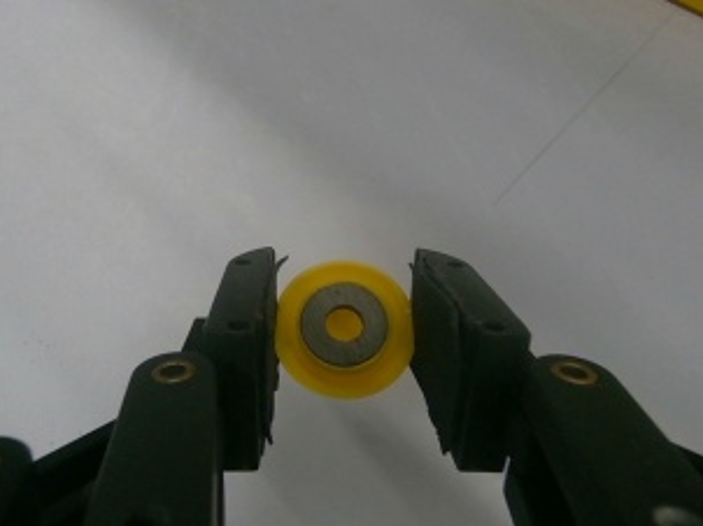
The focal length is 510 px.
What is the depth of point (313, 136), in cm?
17.3
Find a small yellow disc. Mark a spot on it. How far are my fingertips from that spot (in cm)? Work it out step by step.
Where the fingertips would meet: at (343, 318), depth ≈ 11.2 cm
Small yellow disc: at (343, 336), depth ≈ 9.5 cm
Forward = object depth − fingertip depth = 9.5 − 11.2 = -1.7 cm
Right of the fingertips ≈ -0.1 cm
Down from the fingertips ≈ 0.2 cm
Total distance = √(forward² + right² + down²) = √((-1.7)² + (-0.1)² + 0.2²) = 1.7 cm
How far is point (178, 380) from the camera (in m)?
0.072
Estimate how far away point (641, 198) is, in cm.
15.6
